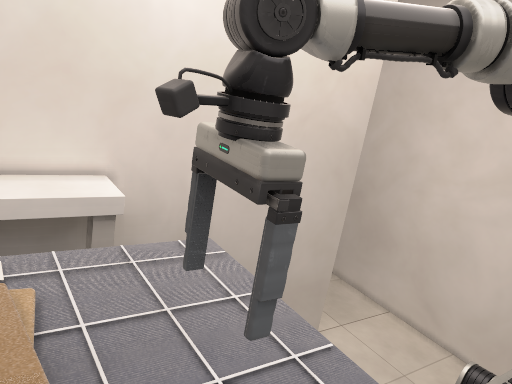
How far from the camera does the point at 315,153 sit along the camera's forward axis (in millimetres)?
1594

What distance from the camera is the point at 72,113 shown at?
1.07 meters

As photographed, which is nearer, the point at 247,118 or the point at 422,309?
the point at 247,118

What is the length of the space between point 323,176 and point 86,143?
2.970ft

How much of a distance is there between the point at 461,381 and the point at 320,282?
83.0 centimetres

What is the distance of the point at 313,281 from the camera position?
183.2 cm

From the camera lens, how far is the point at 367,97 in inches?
65.11

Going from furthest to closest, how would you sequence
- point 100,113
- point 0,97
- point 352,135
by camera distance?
point 352,135 > point 100,113 > point 0,97

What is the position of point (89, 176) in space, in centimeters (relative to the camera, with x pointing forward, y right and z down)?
(113.9, -45.5, -4.2)

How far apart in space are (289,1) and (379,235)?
227.9 centimetres

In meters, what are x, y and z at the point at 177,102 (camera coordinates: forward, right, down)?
(0.322, -0.061, -0.069)

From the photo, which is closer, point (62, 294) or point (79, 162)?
point (62, 294)

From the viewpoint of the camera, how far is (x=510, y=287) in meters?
1.88

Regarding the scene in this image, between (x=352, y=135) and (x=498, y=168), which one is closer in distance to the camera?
(x=352, y=135)

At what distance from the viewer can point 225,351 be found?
701mm

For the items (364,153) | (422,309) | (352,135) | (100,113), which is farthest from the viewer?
(364,153)

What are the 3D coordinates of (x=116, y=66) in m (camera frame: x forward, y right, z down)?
(1.098, -0.368, -0.331)

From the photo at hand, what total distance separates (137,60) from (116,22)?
10.5 centimetres

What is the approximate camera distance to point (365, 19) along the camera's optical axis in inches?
14.56

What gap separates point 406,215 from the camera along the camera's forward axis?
2.31m

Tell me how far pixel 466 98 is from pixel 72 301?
77.63 inches

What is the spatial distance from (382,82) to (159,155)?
5.432 ft

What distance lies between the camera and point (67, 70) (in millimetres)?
1038
